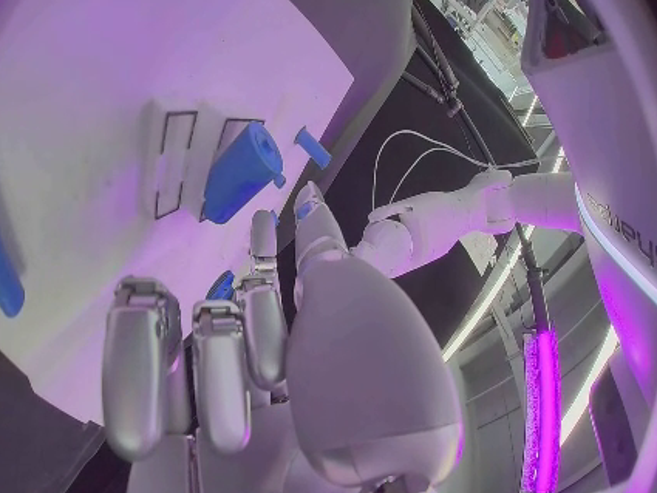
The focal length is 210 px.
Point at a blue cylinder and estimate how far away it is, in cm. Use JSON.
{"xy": [252, 161], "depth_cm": 11.2}
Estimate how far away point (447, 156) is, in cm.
58.9
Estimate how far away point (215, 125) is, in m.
0.099
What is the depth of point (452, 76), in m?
0.428
